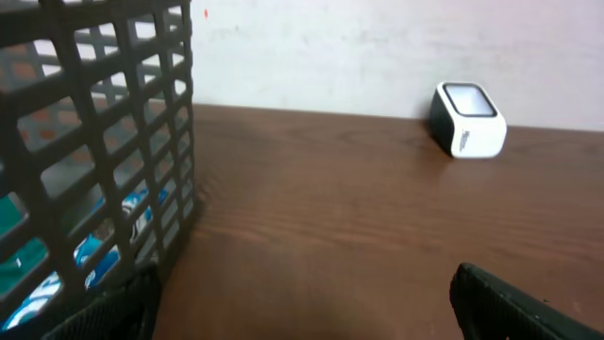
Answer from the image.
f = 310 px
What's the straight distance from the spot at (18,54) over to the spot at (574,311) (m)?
Estimated: 0.560 meters.
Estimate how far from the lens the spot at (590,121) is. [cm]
60.2 centimeters.
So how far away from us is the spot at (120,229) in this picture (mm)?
I'd say 176 millimeters.
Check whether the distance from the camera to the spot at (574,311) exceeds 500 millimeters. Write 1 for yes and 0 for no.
0
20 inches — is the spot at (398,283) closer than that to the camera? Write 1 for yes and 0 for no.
1
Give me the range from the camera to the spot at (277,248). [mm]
315 millimeters or so.
